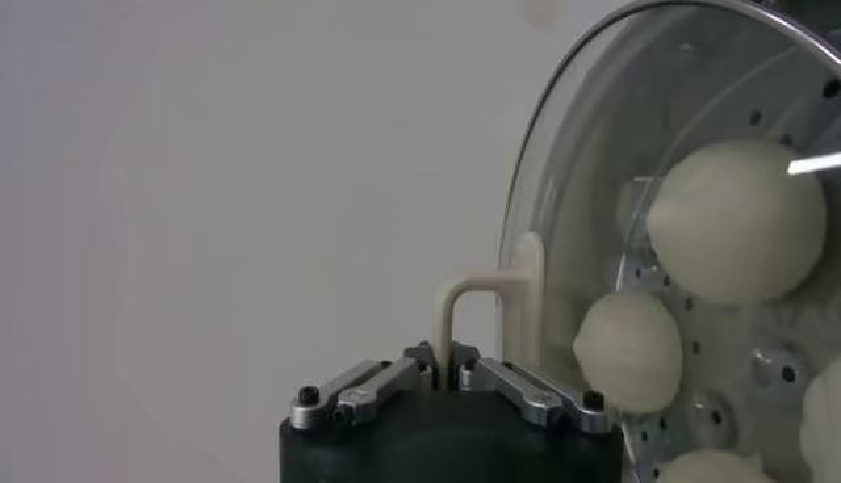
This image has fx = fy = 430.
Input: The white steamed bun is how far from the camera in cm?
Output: 19
